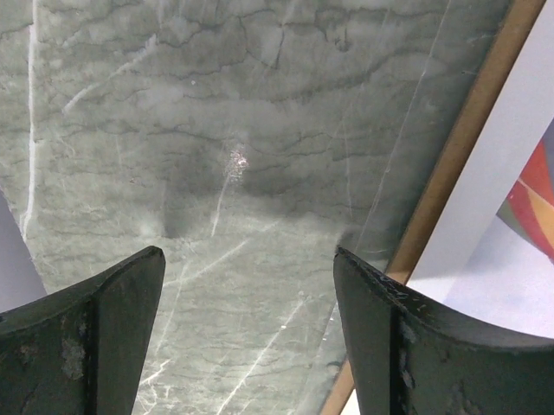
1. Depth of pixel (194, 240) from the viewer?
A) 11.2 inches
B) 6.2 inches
B)
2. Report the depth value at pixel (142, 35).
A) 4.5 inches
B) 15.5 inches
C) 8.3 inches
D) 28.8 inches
A)
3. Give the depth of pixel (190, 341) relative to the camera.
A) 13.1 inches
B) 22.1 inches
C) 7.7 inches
C)
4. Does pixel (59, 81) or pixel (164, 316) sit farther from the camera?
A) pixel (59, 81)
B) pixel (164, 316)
B)
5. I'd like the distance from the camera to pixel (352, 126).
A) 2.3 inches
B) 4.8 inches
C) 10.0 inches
B)
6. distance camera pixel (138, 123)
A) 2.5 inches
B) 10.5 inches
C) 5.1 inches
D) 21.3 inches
C)
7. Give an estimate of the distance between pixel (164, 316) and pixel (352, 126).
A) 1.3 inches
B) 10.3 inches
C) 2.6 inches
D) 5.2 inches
D)
